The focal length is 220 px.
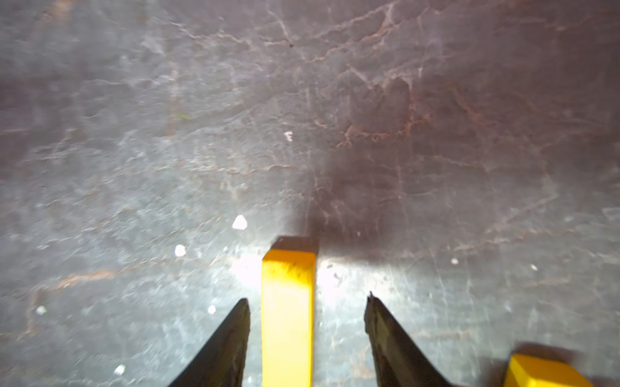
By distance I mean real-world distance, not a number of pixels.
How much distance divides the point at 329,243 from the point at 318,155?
0.050 m

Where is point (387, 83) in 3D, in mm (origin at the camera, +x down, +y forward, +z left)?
(-53, 116, -43)

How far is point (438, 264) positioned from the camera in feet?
0.404

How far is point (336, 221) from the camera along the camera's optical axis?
0.131 m

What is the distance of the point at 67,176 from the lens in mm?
156

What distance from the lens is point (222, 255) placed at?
146 millimetres

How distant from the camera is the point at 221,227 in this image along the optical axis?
0.143m

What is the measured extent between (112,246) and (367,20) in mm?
217

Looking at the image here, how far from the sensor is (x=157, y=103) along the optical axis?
138 millimetres

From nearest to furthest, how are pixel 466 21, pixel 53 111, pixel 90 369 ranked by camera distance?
pixel 466 21 < pixel 53 111 < pixel 90 369

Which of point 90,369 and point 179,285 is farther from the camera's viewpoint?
point 90,369

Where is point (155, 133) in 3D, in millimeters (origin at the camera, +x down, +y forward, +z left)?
(-34, 141, 98)

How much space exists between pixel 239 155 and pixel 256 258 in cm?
6.3

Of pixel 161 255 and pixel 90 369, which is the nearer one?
pixel 161 255

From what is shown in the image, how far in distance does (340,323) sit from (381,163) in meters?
0.096

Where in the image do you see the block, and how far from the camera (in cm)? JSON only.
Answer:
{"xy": [288, 318], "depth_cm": 12.4}

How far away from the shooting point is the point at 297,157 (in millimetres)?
129

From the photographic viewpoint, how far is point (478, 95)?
111 mm
